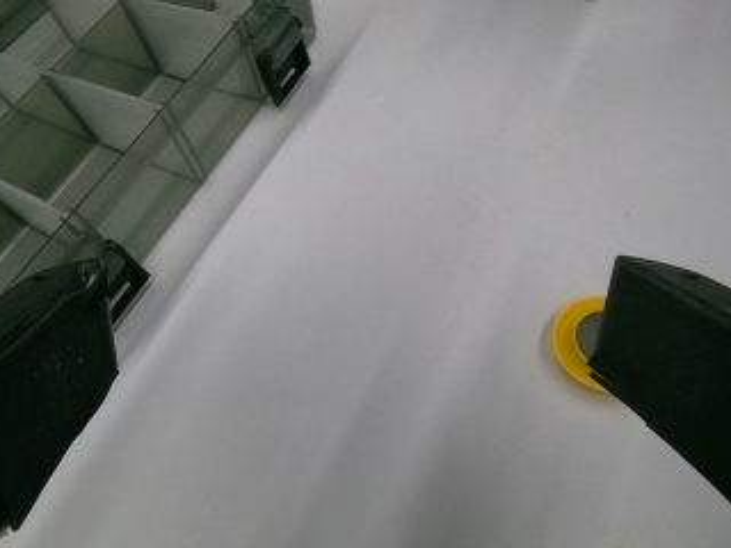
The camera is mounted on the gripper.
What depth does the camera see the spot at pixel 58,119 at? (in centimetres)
19.4 cm.
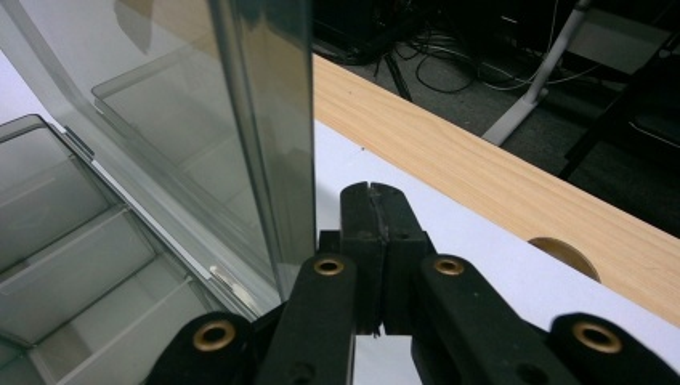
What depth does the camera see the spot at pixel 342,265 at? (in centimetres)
7.0 cm.
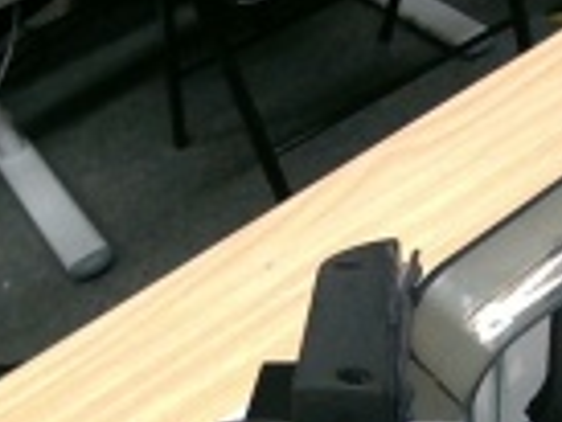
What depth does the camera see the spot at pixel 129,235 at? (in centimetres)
143.3 cm.
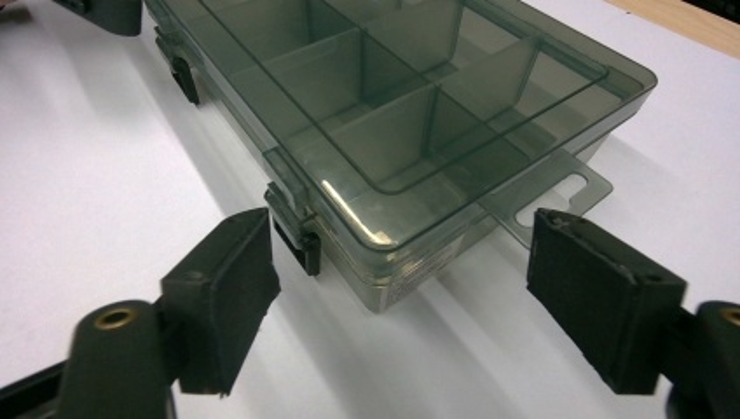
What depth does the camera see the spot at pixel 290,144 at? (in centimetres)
11.2 cm.
